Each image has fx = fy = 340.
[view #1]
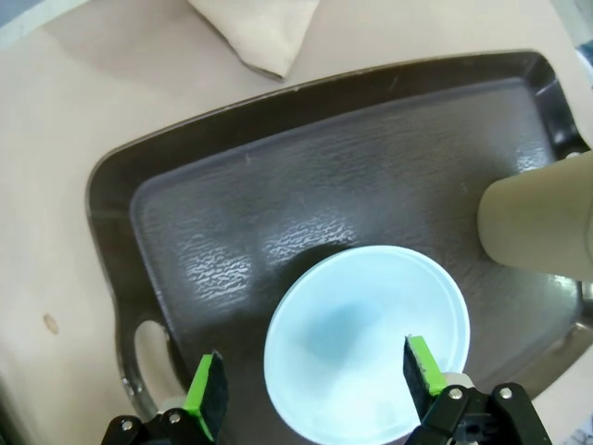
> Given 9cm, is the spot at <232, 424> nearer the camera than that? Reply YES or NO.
NO
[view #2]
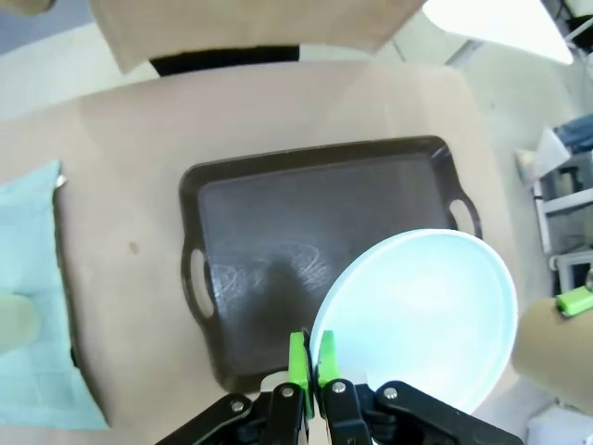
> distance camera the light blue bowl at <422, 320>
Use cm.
16.0
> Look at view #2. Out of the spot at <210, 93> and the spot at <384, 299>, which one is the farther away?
spot at <210, 93>
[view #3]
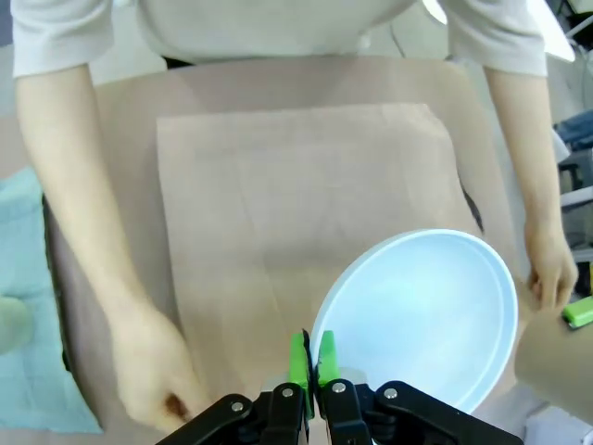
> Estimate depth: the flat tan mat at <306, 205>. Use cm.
43.2
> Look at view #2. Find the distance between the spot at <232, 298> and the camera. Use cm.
40.6
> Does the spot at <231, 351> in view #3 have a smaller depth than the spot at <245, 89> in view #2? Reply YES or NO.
YES
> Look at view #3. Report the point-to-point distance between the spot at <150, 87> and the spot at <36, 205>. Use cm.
21.5
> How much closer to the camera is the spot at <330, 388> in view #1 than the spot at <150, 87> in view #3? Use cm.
23.1
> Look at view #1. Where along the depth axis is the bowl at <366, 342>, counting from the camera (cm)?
17.3
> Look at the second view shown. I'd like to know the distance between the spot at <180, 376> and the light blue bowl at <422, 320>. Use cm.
33.2
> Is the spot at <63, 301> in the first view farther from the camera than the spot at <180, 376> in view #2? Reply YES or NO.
NO
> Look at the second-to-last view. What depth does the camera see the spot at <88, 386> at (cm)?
34.3
